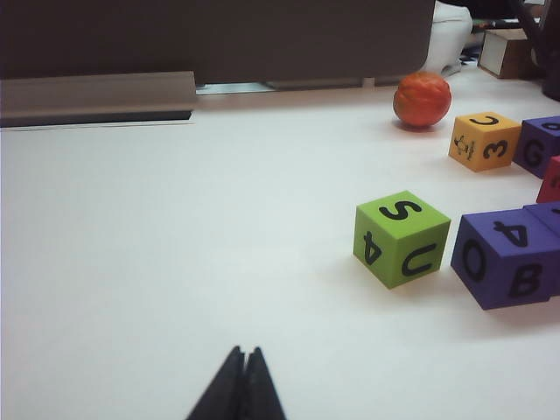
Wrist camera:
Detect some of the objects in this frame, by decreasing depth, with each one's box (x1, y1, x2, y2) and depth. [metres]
1. cardboard box: [479, 29, 545, 79], 0.745 m
2. black monitor: [0, 0, 435, 83], 0.689 m
3. orange-red ball: [393, 72, 452, 127], 0.534 m
4. orange letter cube: [449, 112, 522, 172], 0.439 m
5. purple letter cube: [514, 116, 560, 178], 0.435 m
6. green letter cube: [354, 191, 451, 289], 0.281 m
7. purple letter cube: [452, 209, 560, 310], 0.259 m

